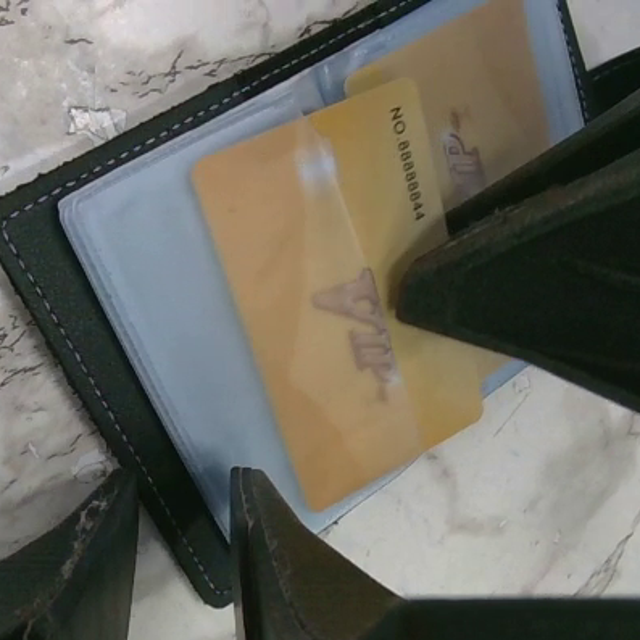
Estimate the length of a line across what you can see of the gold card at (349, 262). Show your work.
Physical size ≈ 8.4 cm
Endpoints: (299, 119), (417, 455)
Size in the image = √((417 − 299)² + (455 − 119)²) = 356 px
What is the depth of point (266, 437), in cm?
15.7
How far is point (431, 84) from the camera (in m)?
0.16
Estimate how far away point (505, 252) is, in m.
0.13
